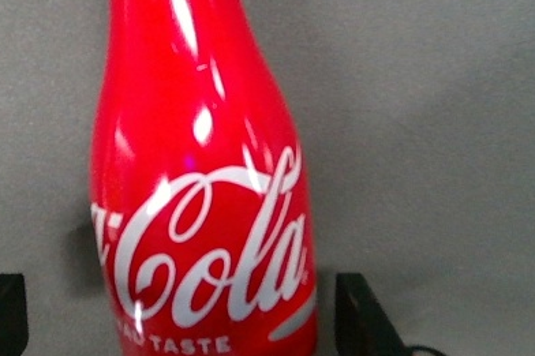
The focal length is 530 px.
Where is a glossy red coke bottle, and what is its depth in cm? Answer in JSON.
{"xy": [204, 184], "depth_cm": 10.3}
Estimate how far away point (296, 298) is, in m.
0.11
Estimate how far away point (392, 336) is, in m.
0.11
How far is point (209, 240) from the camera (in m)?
0.10
